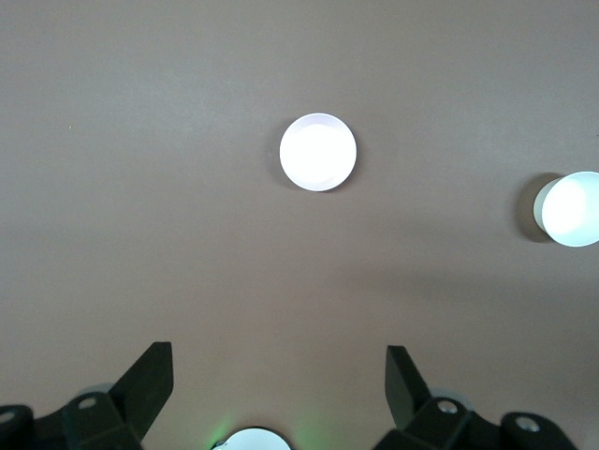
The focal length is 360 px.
white bowl position in the image:
x=571, y=209
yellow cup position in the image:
not in view
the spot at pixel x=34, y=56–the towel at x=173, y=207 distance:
not in this picture
